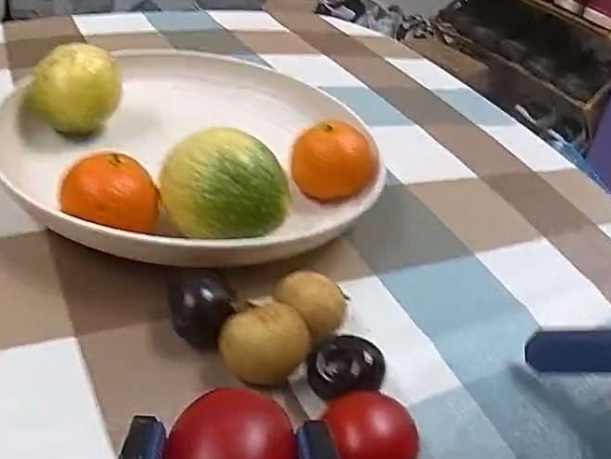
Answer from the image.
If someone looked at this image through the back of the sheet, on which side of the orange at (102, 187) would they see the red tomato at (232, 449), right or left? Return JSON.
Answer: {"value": "left"}
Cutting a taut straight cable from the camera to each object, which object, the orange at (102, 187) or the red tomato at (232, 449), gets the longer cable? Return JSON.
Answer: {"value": "the orange"}
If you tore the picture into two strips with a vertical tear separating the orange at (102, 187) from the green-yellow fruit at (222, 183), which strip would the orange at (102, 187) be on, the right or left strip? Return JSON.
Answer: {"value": "left"}
